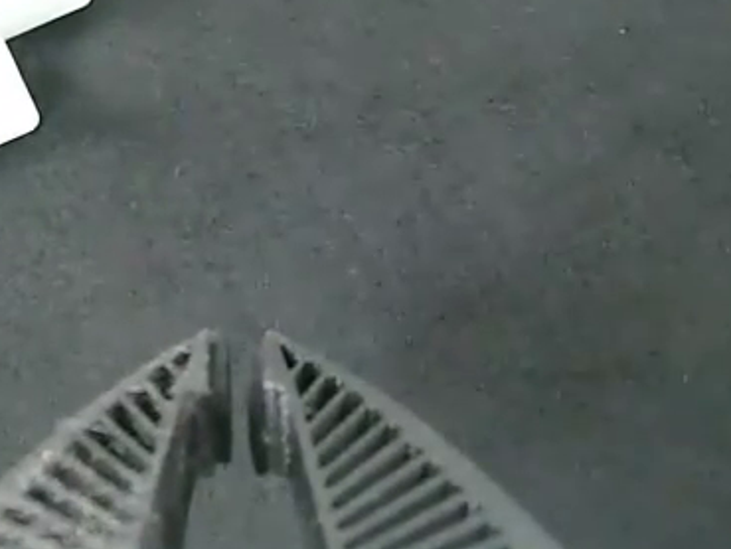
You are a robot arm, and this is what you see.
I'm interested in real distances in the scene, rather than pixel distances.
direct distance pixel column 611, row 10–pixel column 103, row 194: 5.5 in
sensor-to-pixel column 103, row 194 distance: 8.6 in
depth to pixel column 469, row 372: 8.0 in
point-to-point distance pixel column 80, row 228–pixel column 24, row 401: 1.7 in
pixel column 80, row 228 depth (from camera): 8.5 in
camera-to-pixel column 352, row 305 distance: 8.2 in
